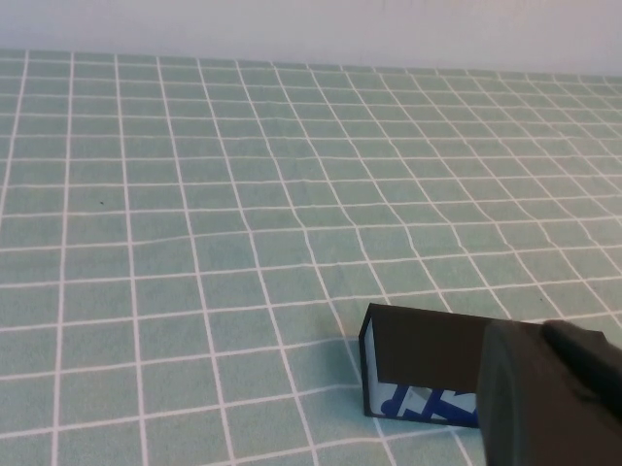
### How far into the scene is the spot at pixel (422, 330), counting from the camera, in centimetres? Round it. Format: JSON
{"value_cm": 38}

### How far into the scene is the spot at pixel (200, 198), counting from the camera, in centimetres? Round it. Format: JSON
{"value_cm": 52}

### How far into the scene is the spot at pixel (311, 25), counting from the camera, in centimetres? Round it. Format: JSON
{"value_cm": 75}

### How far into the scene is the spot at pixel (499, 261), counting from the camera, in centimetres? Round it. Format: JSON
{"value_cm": 52}

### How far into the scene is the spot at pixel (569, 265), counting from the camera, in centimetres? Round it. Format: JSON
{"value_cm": 53}

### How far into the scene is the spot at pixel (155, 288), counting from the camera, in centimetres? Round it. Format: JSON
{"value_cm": 43}

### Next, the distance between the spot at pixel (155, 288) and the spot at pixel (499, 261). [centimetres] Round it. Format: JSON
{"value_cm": 29}

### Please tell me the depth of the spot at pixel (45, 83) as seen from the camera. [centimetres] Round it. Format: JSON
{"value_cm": 63}

